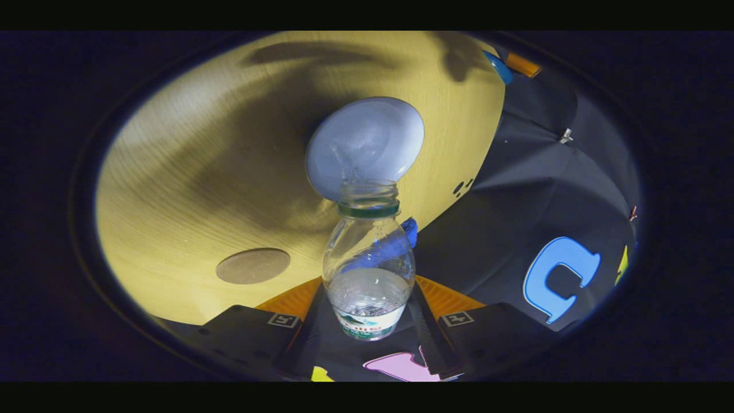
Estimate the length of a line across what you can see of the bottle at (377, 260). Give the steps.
Real span ~ 5.7 cm
Edges: (324, 260), (414, 260)
Apparent span = 414 - 324 = 90 px
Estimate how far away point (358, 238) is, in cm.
10.4
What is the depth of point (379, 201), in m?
0.097
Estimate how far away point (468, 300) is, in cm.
9.7
